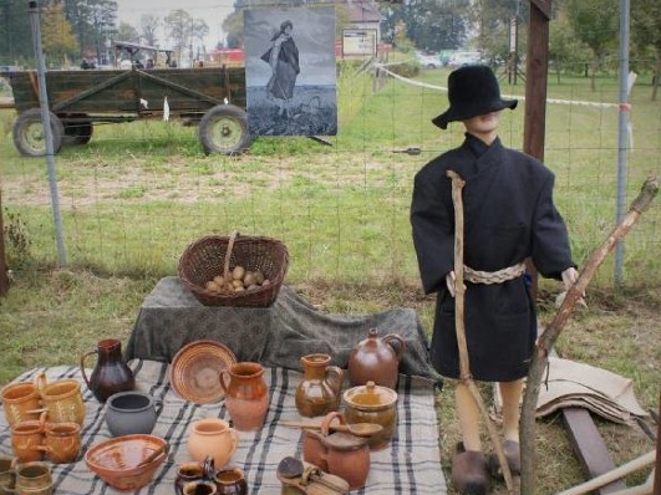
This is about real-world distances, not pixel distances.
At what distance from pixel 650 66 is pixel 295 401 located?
3819 mm

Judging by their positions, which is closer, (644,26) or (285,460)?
(285,460)

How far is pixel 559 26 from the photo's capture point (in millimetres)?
6385

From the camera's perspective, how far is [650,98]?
7.75 meters

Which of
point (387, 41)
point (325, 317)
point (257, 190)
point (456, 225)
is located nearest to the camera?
point (456, 225)

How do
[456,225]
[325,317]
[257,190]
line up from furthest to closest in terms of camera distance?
[257,190], [325,317], [456,225]

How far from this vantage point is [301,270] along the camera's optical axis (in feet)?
21.1

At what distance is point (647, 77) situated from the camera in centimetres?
631

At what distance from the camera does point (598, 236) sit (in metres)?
6.70

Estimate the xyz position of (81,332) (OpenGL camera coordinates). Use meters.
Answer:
(-1.74, -0.60, -5.44)

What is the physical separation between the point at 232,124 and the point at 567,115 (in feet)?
23.0

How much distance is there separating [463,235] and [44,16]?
5.21 m

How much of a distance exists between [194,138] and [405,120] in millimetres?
3743

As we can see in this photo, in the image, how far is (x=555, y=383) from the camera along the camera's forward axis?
421 cm

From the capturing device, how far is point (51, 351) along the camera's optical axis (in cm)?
512

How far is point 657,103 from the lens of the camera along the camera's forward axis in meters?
8.29

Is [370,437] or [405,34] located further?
[405,34]

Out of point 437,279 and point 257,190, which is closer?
point 437,279

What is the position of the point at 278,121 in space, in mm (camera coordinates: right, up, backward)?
(-391, 937, -5867)

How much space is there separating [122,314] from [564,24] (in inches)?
161

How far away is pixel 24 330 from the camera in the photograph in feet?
17.9

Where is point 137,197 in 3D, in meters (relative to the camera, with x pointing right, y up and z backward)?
(-2.10, 0.55, -8.50)

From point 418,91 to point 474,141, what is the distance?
4091 mm
